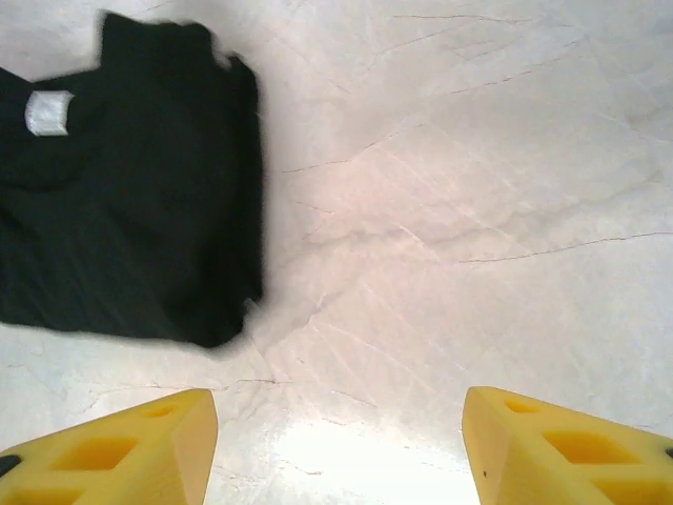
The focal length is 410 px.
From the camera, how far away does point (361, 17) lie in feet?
0.662

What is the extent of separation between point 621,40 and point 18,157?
1.054 feet

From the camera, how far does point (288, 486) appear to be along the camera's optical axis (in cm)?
22.9

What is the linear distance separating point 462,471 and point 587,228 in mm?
118

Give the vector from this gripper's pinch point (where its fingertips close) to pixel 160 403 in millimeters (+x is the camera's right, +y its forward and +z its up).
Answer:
(-36, -10, 5)

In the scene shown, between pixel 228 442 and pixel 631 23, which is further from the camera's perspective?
pixel 228 442

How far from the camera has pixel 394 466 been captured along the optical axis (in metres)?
0.200

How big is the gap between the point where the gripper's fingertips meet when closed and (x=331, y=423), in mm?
133

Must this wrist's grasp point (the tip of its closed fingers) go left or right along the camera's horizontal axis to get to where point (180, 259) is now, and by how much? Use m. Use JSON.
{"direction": "left", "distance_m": 0.076}

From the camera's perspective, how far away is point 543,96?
167mm

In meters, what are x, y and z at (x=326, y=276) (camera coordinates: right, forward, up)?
(-0.003, 0.214, -0.011)

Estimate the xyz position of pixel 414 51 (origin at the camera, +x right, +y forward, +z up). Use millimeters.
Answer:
(39, 190, 94)

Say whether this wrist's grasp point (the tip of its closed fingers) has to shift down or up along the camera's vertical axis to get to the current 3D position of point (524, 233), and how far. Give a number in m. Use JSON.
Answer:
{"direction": "up", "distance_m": 0.044}

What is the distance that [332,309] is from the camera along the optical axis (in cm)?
21.3

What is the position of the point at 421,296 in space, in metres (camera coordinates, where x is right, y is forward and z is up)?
(0.042, 0.192, -0.020)

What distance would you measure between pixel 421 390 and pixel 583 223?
0.100 m

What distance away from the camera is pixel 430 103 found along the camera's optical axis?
0.616 ft

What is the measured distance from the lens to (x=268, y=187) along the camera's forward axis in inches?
9.03

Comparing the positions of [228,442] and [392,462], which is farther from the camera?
[228,442]

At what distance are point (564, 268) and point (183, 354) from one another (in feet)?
0.719

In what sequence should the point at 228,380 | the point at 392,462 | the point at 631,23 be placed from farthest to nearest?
the point at 228,380
the point at 392,462
the point at 631,23

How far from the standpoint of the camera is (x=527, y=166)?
170mm

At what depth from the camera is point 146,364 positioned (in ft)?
0.915

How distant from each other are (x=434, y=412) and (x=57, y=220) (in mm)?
229

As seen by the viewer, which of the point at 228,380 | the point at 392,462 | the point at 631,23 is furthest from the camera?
the point at 228,380

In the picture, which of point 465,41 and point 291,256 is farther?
point 291,256

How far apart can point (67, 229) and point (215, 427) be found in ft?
0.619
